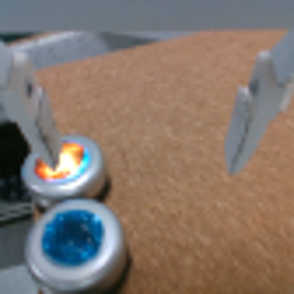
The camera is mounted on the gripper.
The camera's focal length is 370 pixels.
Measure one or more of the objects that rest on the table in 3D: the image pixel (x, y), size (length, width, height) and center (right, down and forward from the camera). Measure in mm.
silver round tin: [89, 183]; [65, 54, 41]; [-66, 29, 316] mm

